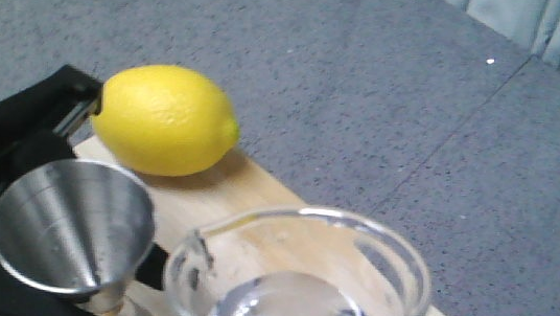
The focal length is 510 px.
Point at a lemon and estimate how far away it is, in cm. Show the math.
Position in the image: (166, 121)
Opposite edges: (165, 65), (165, 175)
Size in the image = 175 − 65 = 110 px
Actual size ≈ 6.2 cm
Depth = focal length × actual size ÷ size in the image = 510 × 6.2 ÷ 110 = 28.7 cm
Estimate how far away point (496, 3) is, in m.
0.503
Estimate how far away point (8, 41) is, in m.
0.390
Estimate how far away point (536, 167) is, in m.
0.419
